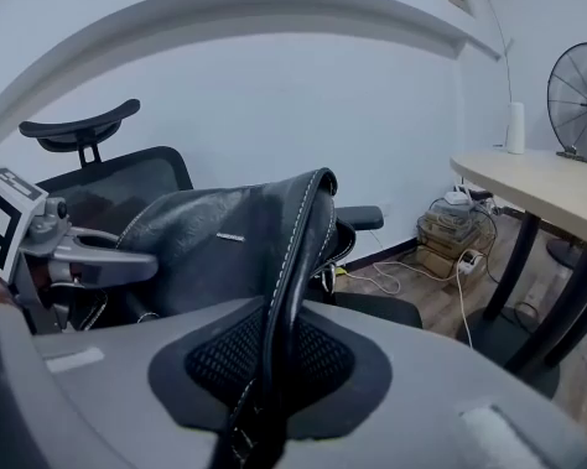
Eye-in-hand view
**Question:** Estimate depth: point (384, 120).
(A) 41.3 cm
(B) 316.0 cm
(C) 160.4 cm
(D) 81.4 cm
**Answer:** D

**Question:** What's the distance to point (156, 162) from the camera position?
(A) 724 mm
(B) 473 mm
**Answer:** B

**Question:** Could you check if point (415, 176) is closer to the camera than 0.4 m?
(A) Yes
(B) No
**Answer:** B

